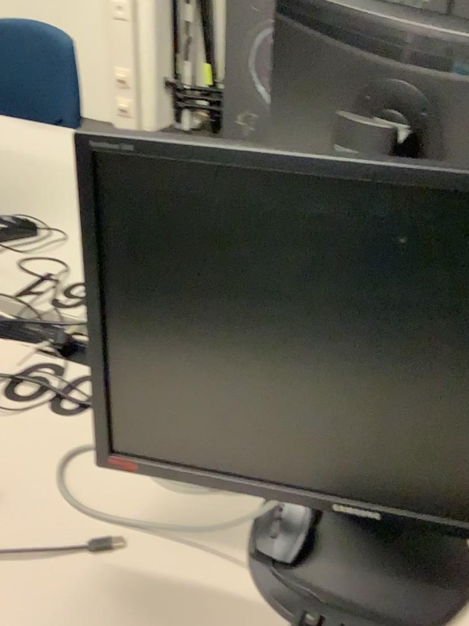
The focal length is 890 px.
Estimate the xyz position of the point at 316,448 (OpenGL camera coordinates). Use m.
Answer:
(0.08, -0.13, -0.87)

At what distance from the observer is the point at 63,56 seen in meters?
2.29

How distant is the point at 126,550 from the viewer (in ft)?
3.30

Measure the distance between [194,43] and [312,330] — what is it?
3.74 metres

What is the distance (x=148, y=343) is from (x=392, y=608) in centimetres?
37

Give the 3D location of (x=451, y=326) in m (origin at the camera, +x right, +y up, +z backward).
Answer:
(0.19, -0.01, -0.77)

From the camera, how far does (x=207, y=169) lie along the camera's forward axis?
0.78 m

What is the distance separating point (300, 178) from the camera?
755 mm

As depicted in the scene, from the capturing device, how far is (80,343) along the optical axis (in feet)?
4.56

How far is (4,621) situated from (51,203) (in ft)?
3.39

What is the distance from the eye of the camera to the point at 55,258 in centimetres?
159

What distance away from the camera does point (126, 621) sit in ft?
3.01

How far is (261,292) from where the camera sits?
2.68ft

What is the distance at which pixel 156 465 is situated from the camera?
3.52ft

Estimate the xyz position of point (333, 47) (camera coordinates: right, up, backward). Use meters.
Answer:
(0.15, 0.41, -1.36)
